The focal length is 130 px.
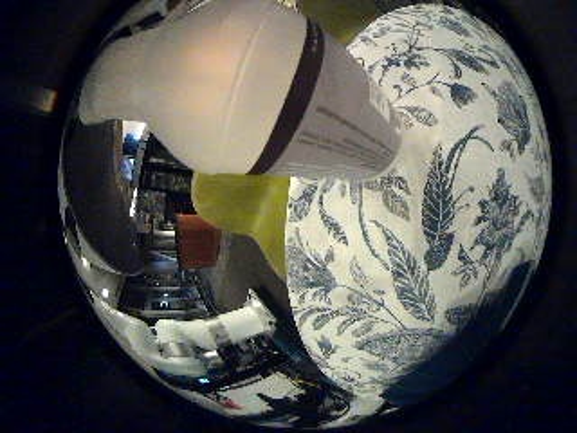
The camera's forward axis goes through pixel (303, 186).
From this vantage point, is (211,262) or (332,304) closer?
(332,304)

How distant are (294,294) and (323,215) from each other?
12.9 centimetres

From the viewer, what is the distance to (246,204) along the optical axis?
72.5cm

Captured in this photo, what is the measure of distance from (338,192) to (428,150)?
10.0 cm

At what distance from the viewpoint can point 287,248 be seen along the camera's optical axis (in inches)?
7.11

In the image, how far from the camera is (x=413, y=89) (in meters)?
0.101

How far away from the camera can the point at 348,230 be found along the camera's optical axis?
13.3cm

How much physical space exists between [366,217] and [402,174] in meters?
0.053

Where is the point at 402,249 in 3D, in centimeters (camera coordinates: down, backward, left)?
(6.0, -9.7, -8.7)

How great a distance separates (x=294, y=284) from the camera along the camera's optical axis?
162 mm

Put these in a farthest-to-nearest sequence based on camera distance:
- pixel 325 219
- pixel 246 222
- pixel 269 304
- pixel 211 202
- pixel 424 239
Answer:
pixel 246 222 → pixel 211 202 → pixel 269 304 → pixel 325 219 → pixel 424 239

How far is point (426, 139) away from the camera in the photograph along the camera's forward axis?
95 millimetres

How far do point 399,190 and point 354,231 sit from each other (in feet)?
0.195

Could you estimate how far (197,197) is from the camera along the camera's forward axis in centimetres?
55.5

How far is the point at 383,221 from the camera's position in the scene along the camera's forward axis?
0.113m

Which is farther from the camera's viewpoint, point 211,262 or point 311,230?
point 211,262

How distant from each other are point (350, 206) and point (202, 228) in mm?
2919

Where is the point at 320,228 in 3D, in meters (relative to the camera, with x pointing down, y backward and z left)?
(0.054, -0.154, -0.016)

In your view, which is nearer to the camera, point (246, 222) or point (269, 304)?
point (269, 304)

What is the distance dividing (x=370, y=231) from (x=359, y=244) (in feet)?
0.056

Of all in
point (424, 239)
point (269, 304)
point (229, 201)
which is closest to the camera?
point (424, 239)

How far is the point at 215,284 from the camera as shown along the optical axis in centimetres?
249.7

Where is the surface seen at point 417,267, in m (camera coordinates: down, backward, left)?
(0.076, -0.084, -0.099)
